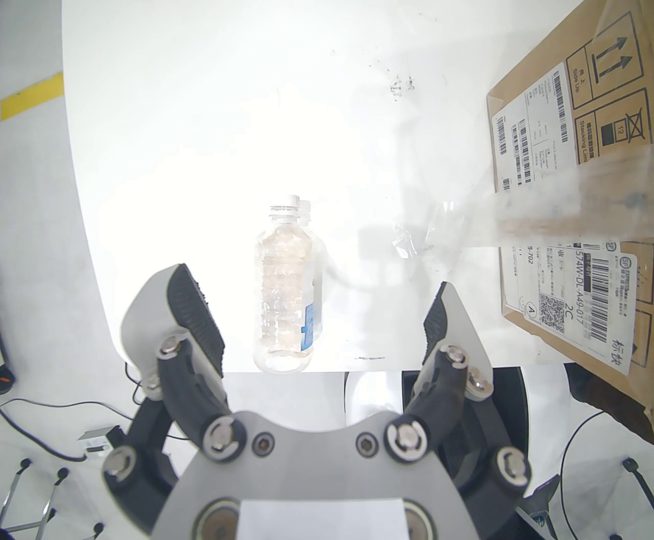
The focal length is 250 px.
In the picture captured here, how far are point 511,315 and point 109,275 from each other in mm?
502

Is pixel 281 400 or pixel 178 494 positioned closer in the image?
pixel 178 494

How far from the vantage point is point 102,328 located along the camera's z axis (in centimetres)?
109.5

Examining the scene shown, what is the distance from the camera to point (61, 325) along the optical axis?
1.122 m

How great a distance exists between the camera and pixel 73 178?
99.8cm

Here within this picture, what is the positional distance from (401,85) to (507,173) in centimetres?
13.7

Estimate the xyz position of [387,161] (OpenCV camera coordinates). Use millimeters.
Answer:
(74, -117, 257)

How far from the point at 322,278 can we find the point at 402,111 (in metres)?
0.198

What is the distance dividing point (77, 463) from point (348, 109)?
2118 millimetres

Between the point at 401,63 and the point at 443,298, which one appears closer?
the point at 443,298

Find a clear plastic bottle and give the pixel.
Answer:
[284,286]

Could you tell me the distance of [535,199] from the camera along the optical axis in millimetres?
196

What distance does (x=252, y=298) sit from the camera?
305 millimetres

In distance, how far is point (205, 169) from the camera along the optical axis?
0.280m

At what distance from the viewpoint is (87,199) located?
1.002ft

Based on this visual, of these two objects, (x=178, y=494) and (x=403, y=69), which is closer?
(x=178, y=494)

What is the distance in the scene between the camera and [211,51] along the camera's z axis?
0.254 meters

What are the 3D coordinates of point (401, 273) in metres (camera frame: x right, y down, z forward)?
(0.096, 0.001, 0.278)
